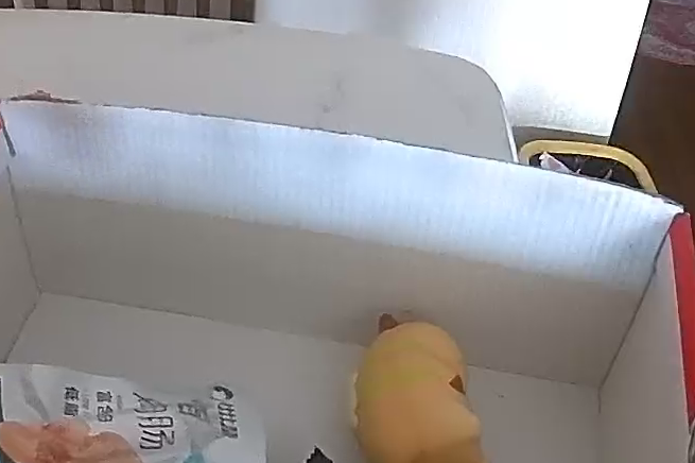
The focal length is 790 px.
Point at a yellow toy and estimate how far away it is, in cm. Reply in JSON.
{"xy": [422, 414], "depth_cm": 27.8}
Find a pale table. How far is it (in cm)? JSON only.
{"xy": [136, 74], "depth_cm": 50.5}
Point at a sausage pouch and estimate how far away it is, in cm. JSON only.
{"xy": [115, 435], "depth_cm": 25.6}
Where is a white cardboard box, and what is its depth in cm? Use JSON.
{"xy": [327, 159], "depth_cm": 28.7}
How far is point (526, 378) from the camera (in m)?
0.346
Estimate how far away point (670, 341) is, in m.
0.250
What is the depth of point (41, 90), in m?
0.492
